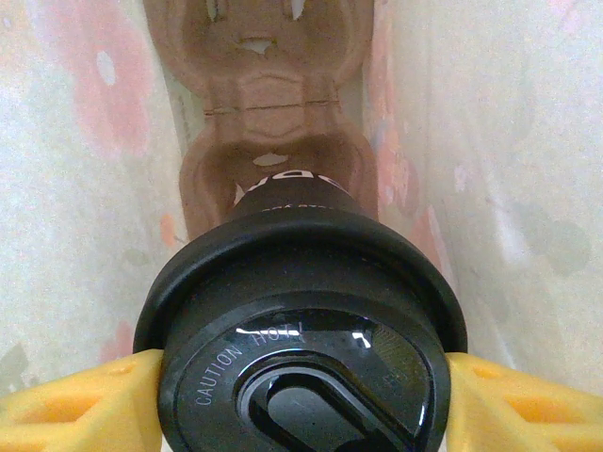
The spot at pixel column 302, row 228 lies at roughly 3.2 inches from the camera.
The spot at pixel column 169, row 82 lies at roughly 6.9 inches from the camera.
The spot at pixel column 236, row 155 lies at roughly 7.6 inches from the camera.
